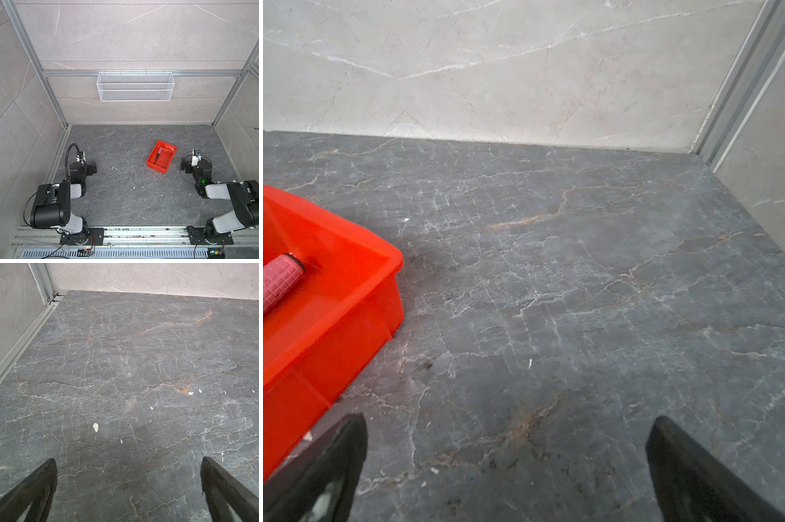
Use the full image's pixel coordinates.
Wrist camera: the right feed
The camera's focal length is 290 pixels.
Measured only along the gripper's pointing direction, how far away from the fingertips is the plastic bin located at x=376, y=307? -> 0.080 meters
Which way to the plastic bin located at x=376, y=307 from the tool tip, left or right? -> left
